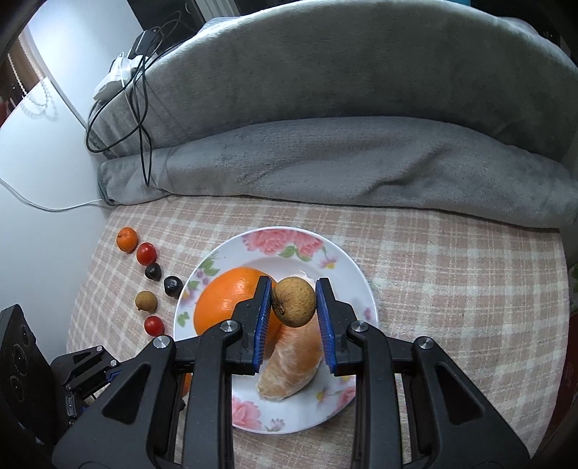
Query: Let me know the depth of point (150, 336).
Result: 212mm.
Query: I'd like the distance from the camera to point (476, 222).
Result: 173mm.
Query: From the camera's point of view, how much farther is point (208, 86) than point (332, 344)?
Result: 133mm.
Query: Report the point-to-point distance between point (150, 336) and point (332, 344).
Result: 254mm.
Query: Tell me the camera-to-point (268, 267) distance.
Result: 204mm.
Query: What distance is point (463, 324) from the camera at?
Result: 134mm.
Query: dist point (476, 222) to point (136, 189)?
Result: 529mm.
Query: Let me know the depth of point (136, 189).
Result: 351mm.
